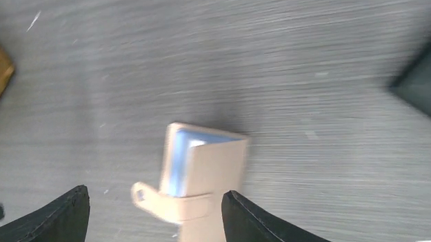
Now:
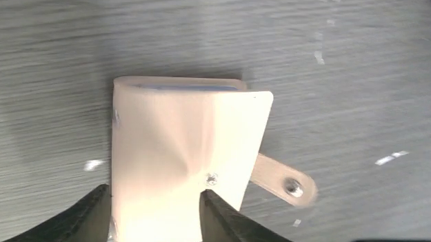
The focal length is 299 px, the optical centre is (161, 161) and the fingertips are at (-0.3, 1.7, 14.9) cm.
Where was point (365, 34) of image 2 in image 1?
[347, 122]
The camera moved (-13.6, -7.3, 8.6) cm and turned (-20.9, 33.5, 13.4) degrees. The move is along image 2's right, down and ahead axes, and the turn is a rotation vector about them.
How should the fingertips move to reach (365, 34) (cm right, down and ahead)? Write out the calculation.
Match in image 1: (347, 122)
Lens distortion: small
Without the rotation = (347, 122) rotated by (20.9, -33.5, -13.4) degrees = (136, -9)
Parallax in x = 136 - 365 = -229 px
Pixels from centre = 136 - 161 = -25 px
Depth = (focal length * move right - pixels from centre * move ahead) / parallax = (299 * (-13.6) - (-25) * 8.6) / (-229) = (-4066.4 - (-215)) / (-229) = -3851.4 / (-229) = 16.8 cm
Right of the camera ≈ 11.6 cm
Down from the camera ≈ -7.3 cm
From the fingertips = (right, down, depth) - fingertips = (11.6, -7.3, 16.8) - (-0.3, 1.7, 14.9) = (11.9, -9.0, 1.9) cm
Between the fingers? no
